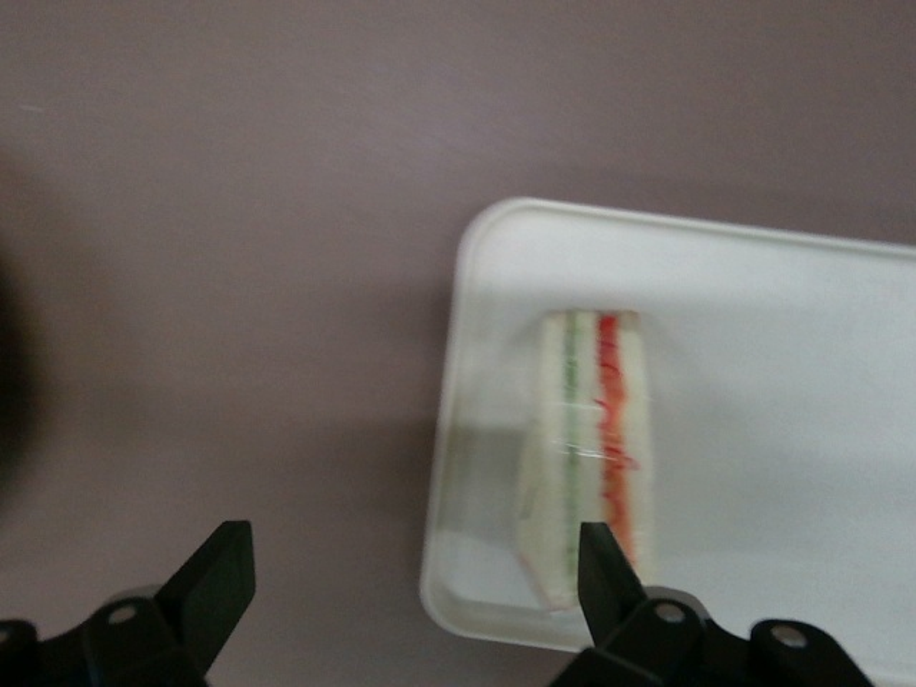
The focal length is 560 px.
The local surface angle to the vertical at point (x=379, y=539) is 90 deg.
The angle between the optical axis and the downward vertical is 14 deg.
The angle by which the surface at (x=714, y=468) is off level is 1 deg.
